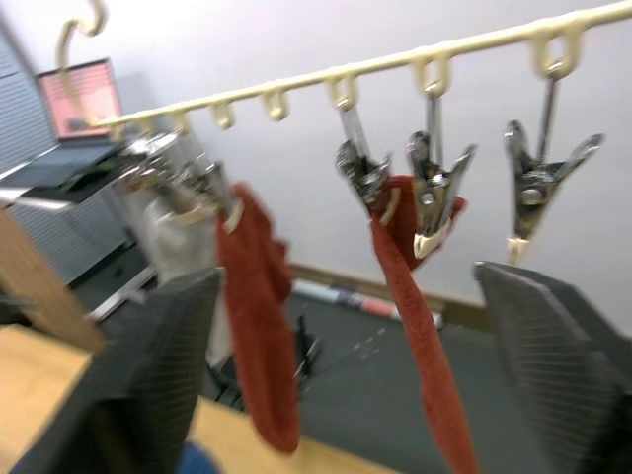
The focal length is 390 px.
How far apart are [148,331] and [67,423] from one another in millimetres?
19

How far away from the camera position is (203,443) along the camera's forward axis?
1.003 ft

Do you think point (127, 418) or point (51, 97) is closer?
point (127, 418)

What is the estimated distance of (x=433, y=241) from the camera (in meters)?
0.178

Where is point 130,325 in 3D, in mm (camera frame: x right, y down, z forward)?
(-35, 17, 73)

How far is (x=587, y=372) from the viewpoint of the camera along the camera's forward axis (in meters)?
0.065

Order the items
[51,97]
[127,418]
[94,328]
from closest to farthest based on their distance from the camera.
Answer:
[127,418] → [94,328] → [51,97]

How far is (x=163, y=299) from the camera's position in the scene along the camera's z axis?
0.261 feet

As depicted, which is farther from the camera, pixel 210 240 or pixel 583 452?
pixel 210 240

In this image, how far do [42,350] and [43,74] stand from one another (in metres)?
1.196

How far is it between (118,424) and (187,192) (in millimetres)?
192

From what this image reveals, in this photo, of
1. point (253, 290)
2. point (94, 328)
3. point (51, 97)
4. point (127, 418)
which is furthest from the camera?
point (51, 97)

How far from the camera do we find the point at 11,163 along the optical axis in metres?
1.382

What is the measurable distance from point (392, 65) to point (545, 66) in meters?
0.050

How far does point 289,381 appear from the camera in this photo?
0.925 ft

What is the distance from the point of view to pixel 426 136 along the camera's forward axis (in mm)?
152

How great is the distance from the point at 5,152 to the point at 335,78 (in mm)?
1671

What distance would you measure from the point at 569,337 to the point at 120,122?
0.260 metres

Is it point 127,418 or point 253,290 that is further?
point 253,290

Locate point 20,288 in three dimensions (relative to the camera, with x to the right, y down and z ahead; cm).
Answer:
(-35.8, 6.7, 45.6)

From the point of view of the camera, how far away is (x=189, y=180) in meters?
0.229

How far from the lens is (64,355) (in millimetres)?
429

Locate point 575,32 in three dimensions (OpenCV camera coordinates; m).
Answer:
(0.074, -0.058, 0.109)
